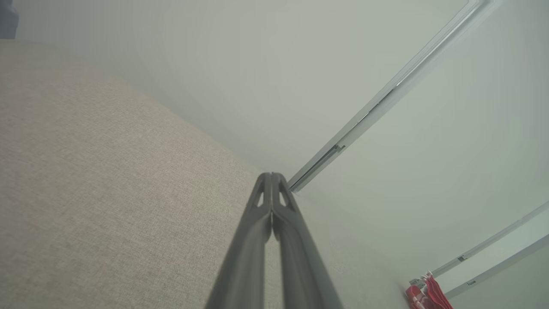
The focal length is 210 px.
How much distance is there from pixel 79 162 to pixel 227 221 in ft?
0.551

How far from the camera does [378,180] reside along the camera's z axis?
33.33 inches

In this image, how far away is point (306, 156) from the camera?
30.78 inches

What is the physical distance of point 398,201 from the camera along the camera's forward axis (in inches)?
35.46

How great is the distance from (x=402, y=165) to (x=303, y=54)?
568 mm

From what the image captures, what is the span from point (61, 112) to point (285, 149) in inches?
23.66

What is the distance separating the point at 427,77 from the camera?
0.663 m

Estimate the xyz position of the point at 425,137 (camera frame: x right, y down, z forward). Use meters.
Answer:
(0.551, -0.103, 0.761)

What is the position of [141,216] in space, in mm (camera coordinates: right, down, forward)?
(-129, 50, 202)

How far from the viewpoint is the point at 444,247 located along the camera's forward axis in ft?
3.460

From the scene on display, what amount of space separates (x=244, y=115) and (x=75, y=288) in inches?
23.93

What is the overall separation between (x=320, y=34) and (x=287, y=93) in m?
0.187

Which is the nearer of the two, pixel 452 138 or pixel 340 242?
pixel 340 242

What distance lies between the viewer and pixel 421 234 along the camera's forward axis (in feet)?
3.299

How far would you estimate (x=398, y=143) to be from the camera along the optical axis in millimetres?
771

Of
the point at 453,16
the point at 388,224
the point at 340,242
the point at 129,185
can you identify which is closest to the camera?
the point at 129,185

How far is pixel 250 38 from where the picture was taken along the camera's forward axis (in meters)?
0.584

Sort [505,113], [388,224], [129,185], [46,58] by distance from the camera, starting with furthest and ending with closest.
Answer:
[388,224] → [505,113] → [46,58] → [129,185]

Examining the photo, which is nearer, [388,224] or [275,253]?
[275,253]

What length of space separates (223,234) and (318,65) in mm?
571

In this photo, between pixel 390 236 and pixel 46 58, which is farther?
pixel 390 236

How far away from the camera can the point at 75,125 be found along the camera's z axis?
0.745 ft

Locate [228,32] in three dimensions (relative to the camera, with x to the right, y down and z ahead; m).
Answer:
(-0.126, -0.366, 0.573)
